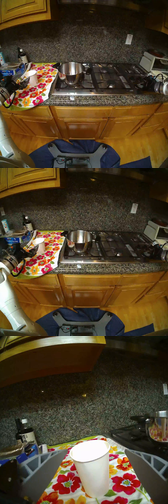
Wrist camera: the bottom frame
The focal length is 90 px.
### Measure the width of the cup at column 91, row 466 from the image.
around 65 millimetres

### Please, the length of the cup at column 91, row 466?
around 124 millimetres

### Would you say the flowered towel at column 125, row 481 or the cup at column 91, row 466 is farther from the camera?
the flowered towel

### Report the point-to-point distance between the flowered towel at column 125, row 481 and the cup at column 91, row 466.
around 122 millimetres

